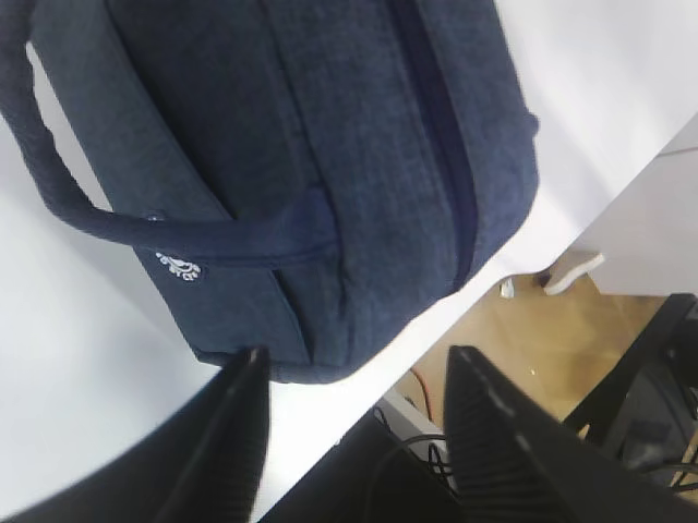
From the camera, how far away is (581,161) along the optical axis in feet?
1.560

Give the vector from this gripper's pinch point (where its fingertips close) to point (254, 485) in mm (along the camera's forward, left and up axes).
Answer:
(-17, 21, -11)

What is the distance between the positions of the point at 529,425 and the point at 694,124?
1.068 m

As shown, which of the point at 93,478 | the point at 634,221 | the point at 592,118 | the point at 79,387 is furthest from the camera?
the point at 634,221

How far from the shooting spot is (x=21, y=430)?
26.8 centimetres

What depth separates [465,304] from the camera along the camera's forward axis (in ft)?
1.328

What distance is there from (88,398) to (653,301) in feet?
5.733

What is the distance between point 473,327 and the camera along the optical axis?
134.1 cm

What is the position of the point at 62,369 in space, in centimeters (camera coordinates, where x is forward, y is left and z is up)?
(27.7, 14.7, -6.5)

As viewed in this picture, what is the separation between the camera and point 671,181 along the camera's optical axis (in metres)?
1.054

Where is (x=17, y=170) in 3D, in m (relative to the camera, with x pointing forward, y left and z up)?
(0.272, 0.166, 0.037)

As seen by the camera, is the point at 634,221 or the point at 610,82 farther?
the point at 634,221

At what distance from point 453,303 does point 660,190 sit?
0.893m

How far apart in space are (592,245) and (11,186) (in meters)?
1.327

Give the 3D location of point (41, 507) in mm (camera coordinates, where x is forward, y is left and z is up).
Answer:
(63, 36, -31)

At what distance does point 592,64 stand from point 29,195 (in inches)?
18.07

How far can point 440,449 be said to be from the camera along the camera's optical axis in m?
0.746

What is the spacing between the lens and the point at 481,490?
0.093m

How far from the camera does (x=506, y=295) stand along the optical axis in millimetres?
1389

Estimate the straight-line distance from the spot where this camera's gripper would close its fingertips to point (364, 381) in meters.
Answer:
0.248

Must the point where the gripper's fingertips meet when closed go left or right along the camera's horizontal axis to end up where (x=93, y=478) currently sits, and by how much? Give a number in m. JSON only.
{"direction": "left", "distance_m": 0.036}

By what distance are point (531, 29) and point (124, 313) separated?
386mm

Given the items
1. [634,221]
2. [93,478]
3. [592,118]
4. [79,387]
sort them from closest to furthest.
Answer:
[93,478] < [79,387] < [592,118] < [634,221]

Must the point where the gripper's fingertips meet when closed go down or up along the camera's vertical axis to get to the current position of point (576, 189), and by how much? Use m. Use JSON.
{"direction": "up", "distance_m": 0.083}

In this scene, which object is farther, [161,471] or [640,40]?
[640,40]

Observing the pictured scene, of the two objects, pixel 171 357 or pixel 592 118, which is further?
pixel 592 118

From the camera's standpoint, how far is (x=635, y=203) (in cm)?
116.0
